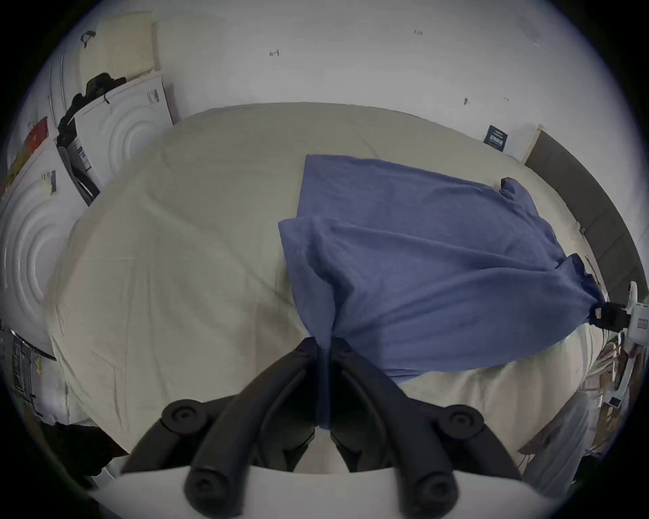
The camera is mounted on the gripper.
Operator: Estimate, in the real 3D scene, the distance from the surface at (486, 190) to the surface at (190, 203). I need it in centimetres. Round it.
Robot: Roughly 54 centimetres
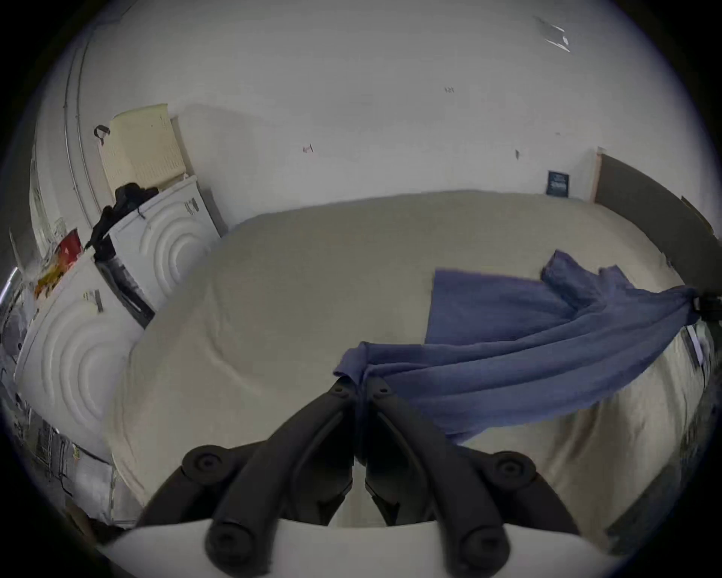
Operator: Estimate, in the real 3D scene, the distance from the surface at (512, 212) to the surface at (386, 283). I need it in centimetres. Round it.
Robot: Roughly 58 centimetres
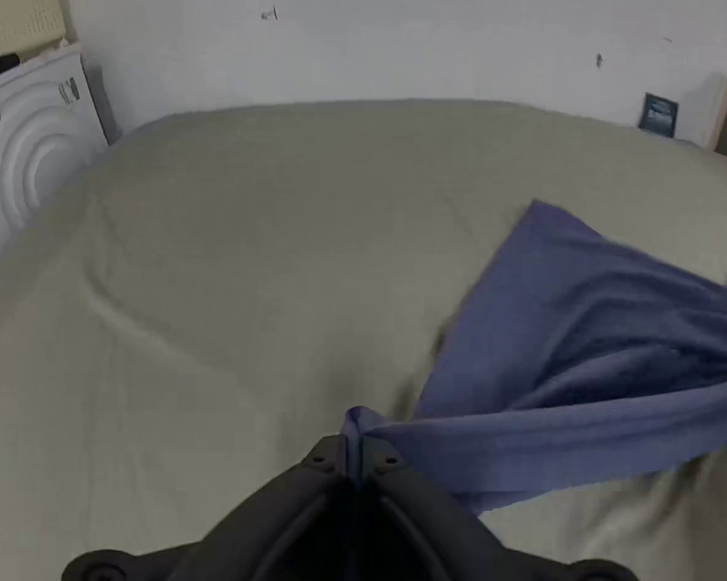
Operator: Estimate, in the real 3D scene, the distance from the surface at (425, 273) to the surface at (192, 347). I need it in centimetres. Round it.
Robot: Roughly 22 centimetres
